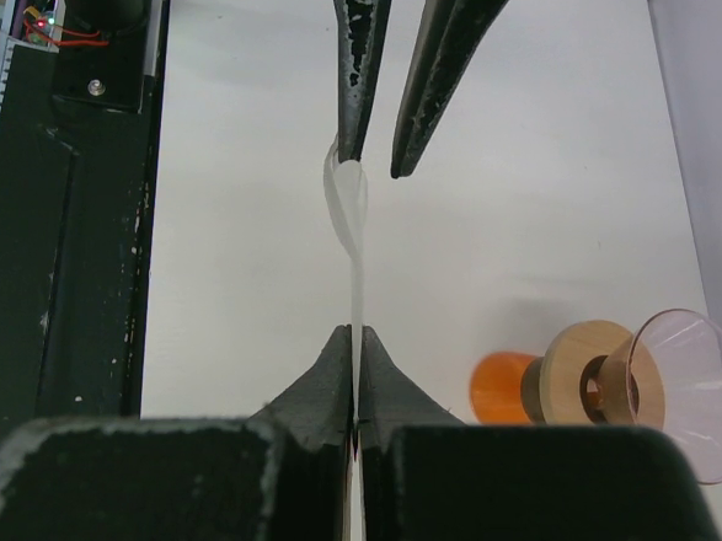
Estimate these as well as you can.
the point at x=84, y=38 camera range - 17.4 inches.
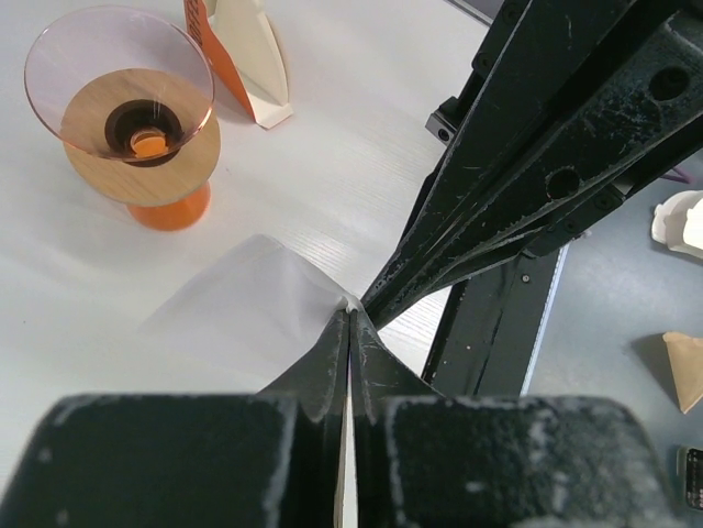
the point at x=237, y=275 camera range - 19.3 inches.
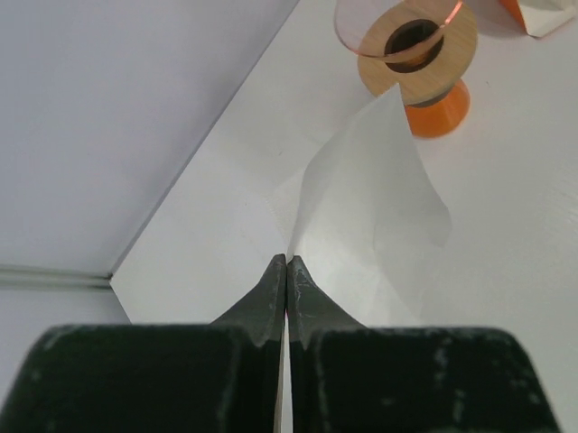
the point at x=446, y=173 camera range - 18.0 inches.
